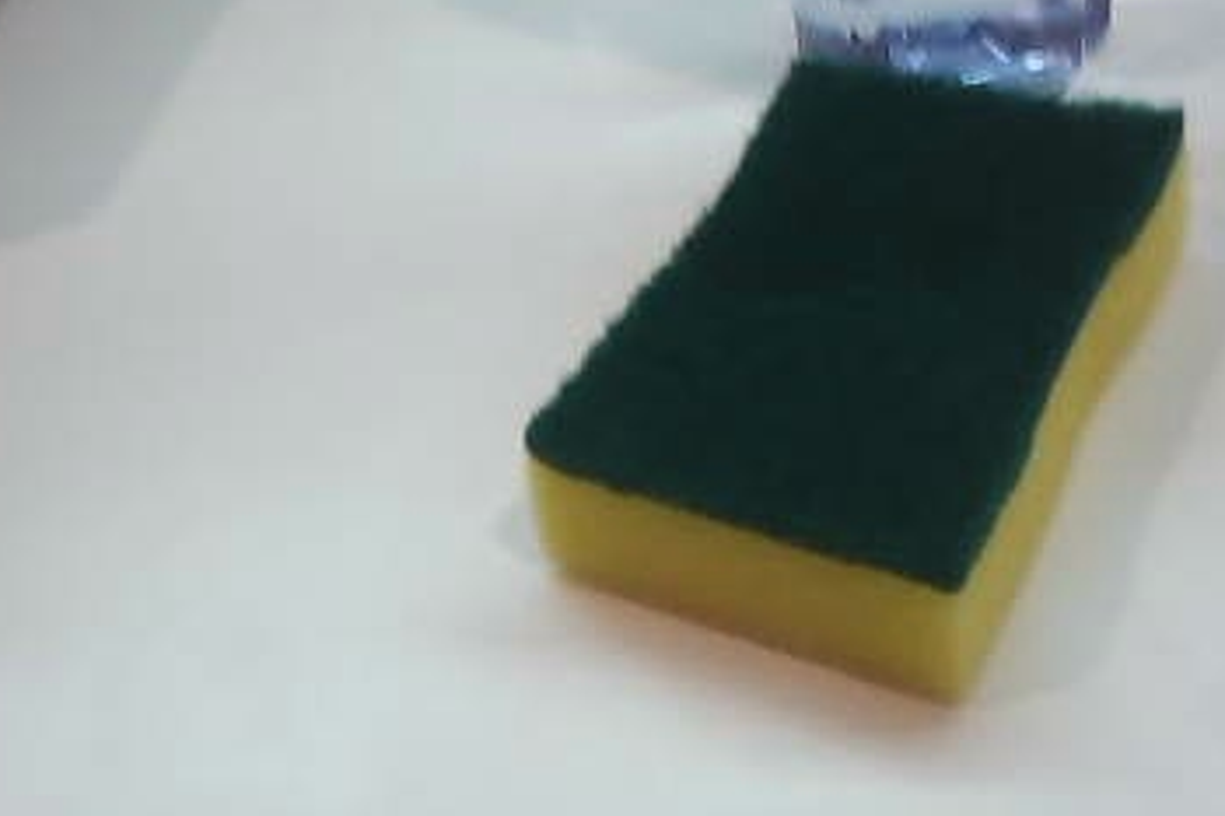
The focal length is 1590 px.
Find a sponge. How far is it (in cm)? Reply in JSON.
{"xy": [810, 446], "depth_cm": 22.7}
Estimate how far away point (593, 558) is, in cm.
24.6
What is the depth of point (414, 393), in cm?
29.4
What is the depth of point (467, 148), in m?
0.35
